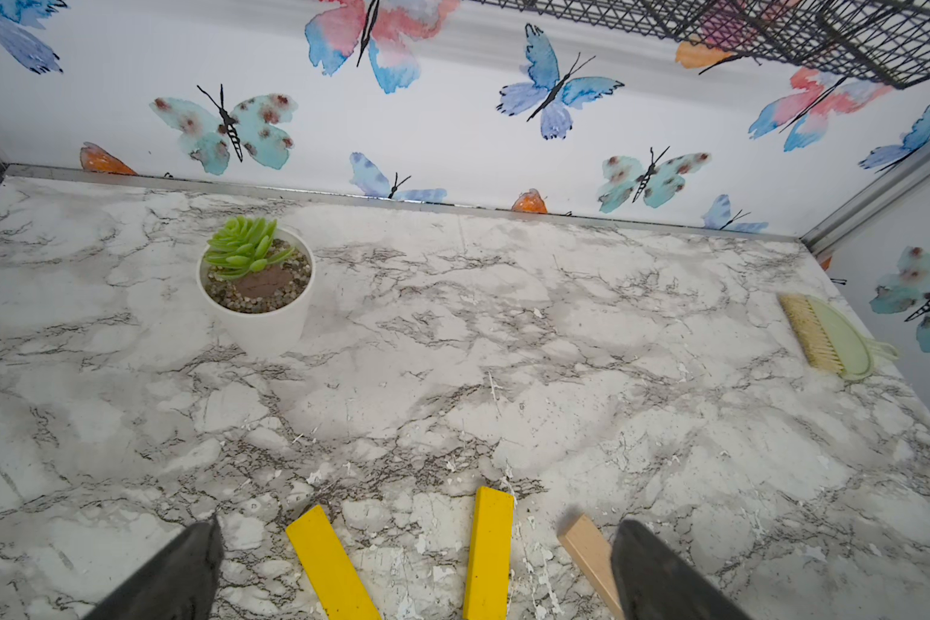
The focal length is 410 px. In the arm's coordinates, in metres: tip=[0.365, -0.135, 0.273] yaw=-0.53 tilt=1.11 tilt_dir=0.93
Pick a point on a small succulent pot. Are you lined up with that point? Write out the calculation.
Small succulent pot: pixel (257, 288)
Where the gripper would land if lowered straight down: (336, 594)
Offset right in the picture ~ -0.086 m
Offset up in the picture ~ 0.187 m
Picture right, in the arm's axes = (cos(yaw), sin(yaw)) = (cos(-0.53), sin(-0.53)) = (0.863, -0.506)
Picture up, in the arm's axes = (-sin(yaw), cos(yaw)) = (0.506, 0.863)
Move = offset right * picture right + offset up * picture up = -0.086 * (0.863, -0.506) + 0.187 * (0.506, 0.863) = (0.020, 0.205) m
New position = tip + move = (0.365, -0.135) + (0.020, 0.205) = (0.385, 0.070) m
Distance to move = sqrt(0.020**2 + 0.205**2) = 0.206 m
Lined up (within 0.02 m)? 0.206 >= 0.02, so no
